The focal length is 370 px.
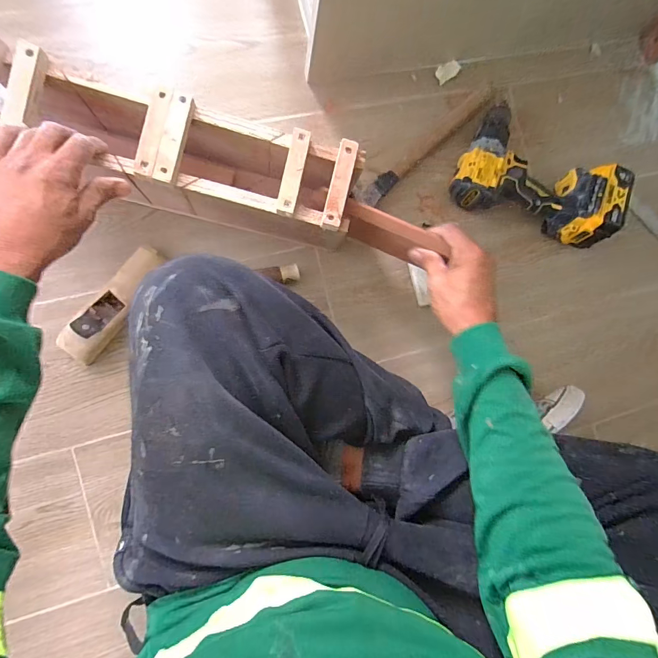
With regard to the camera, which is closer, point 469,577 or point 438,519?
point 469,577

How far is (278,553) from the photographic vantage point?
1.287 ft

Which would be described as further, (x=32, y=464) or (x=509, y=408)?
(x=32, y=464)

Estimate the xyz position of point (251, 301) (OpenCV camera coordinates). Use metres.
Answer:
(-0.080, -0.028, 0.378)

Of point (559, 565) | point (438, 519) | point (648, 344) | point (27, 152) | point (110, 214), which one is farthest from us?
point (648, 344)

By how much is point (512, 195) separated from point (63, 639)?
91.7 cm

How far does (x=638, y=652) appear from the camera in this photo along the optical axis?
24.9 cm

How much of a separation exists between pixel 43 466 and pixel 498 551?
0.568 metres

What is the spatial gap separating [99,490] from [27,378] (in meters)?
0.256

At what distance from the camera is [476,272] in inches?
16.46

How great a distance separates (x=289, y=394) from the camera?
0.386 meters

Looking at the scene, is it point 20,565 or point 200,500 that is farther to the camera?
point 20,565

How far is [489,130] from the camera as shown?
1.895 feet

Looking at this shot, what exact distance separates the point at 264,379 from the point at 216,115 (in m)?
0.323

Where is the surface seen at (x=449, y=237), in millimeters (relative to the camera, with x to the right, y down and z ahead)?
(145, -110, 444)

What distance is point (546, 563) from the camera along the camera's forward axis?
32.1cm

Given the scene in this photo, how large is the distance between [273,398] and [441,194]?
1.474 ft

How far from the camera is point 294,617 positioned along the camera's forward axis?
293 millimetres

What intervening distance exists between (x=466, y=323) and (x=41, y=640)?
0.695 metres

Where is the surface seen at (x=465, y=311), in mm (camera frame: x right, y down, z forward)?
(154, -19, 415)

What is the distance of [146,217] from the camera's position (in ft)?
1.783

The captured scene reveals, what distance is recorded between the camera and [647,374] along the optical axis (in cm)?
66.7

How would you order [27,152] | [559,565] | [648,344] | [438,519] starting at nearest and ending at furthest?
[559,565] → [27,152] → [438,519] → [648,344]
